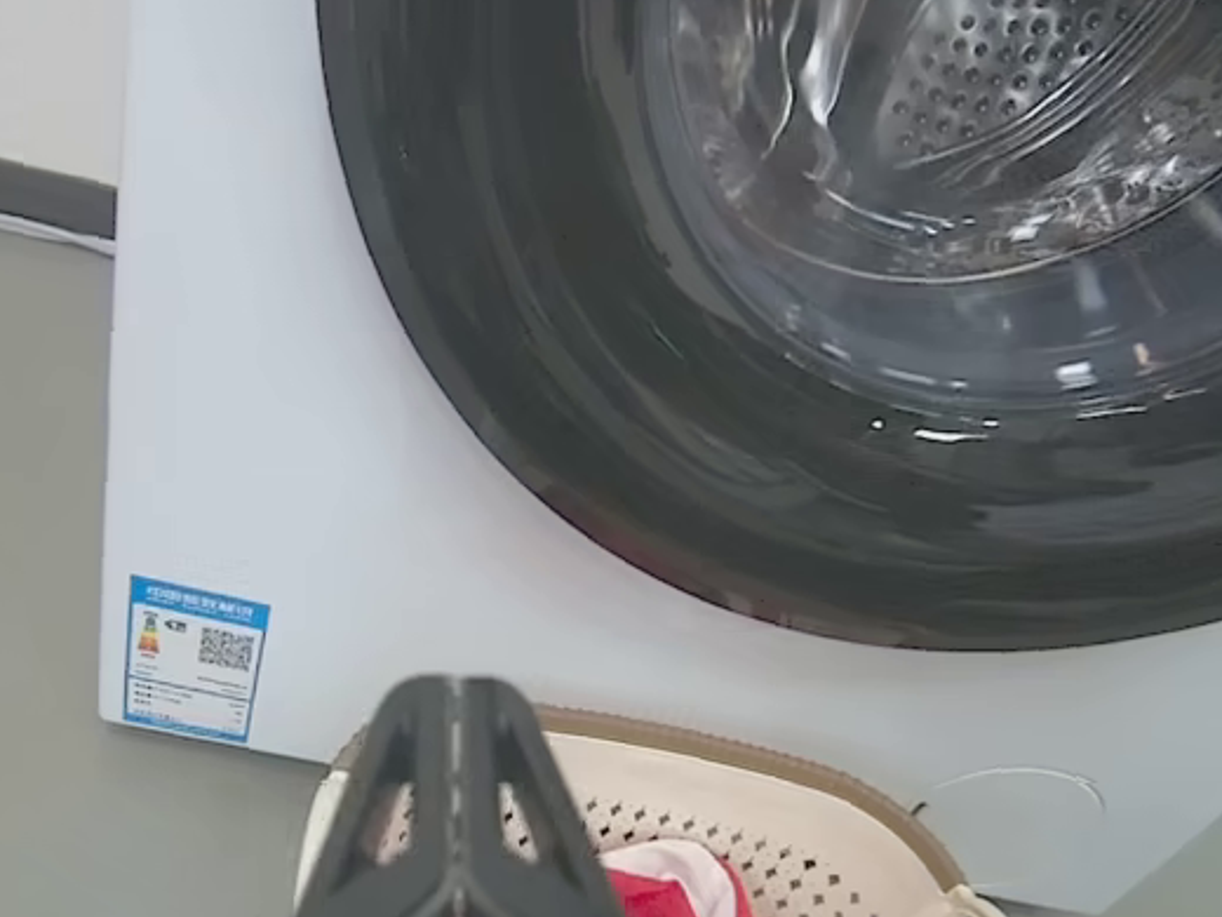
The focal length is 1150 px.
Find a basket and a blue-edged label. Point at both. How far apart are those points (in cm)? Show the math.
Basket: at (856, 885), depth: about 54.7 cm
Blue-edged label: at (198, 631), depth: about 57.9 cm
Gap across the image: about 34.4 cm
Depth gap = 57.9 - 54.7 = 3.2 cm
Straight-line distance = sqrt(gap across the image^2 + depth gap^2) = sqrt(34.4^2 + 3.2^2) = 34.5 cm
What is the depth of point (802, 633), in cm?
54.1
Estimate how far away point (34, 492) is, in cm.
76.2
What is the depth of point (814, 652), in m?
0.551
